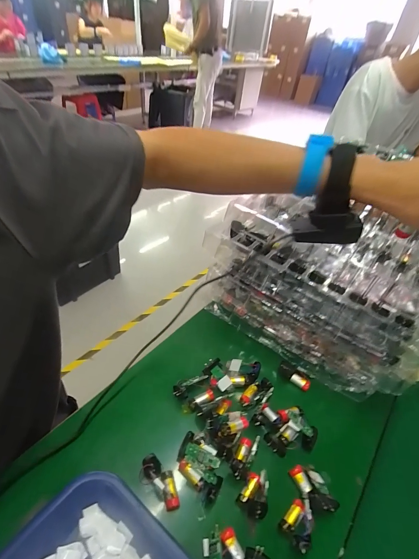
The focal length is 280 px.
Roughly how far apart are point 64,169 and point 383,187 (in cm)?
28.8

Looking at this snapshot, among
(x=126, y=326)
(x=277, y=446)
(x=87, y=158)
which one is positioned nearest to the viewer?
(x=87, y=158)

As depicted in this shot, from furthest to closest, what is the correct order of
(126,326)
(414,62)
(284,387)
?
(126,326), (414,62), (284,387)

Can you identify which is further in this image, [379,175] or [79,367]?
[79,367]

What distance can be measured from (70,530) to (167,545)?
10.3cm

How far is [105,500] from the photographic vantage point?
0.272 metres

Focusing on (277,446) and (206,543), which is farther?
(277,446)

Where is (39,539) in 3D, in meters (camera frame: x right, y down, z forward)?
(-0.168, 0.256, 0.239)

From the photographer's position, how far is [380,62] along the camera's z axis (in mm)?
1135

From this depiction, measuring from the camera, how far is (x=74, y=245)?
10.20 inches

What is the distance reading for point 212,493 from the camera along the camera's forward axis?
0.938 feet

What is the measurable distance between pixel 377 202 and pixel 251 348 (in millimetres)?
286

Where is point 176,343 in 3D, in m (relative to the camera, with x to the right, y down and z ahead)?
(-0.061, 0.119, 0.494)

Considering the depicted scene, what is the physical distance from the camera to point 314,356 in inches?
17.13

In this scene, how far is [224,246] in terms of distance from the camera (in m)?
0.453

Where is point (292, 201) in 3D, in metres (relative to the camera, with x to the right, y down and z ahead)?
(0.131, -0.118, 0.486)

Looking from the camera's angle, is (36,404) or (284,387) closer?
(36,404)

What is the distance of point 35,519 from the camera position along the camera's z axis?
0.799 feet

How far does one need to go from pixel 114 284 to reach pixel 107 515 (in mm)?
1525

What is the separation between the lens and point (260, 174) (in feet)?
1.056

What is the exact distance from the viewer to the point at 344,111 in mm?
1300

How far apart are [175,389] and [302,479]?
0.640 feet

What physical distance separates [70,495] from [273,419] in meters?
0.259
